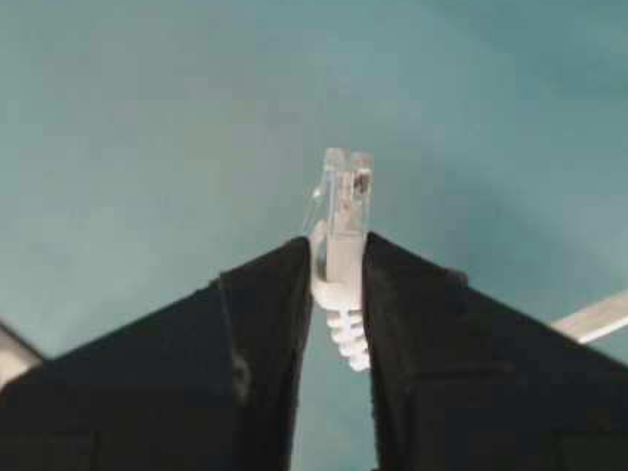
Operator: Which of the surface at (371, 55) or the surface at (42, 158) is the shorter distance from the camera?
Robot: surface at (371, 55)
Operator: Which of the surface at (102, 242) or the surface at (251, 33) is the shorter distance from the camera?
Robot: surface at (251, 33)
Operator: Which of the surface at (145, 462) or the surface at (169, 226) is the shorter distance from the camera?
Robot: surface at (145, 462)
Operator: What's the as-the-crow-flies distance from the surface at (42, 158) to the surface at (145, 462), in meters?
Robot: 0.227
